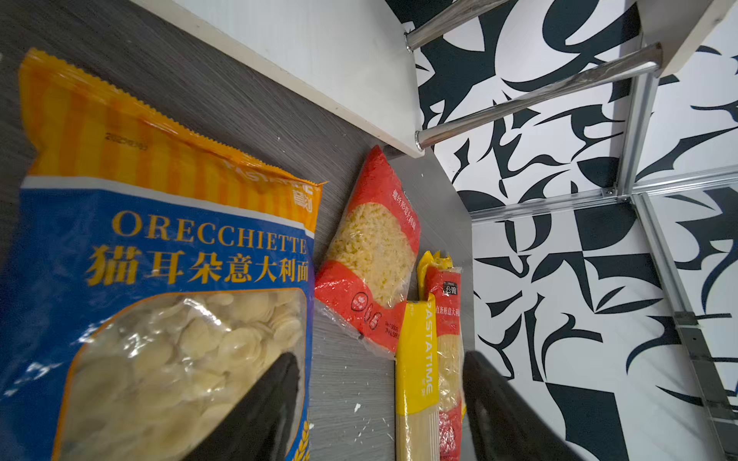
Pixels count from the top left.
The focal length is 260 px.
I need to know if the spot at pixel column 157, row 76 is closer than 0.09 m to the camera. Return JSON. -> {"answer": false}
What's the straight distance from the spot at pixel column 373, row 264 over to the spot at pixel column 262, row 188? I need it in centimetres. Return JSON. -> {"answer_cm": 16.2}
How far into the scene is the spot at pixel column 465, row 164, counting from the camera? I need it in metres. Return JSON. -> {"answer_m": 0.753}
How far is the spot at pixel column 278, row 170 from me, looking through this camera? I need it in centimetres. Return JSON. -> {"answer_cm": 21.7}
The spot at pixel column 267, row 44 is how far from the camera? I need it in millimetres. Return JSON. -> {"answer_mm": 186}
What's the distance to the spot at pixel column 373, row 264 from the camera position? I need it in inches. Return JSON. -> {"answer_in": 12.2}
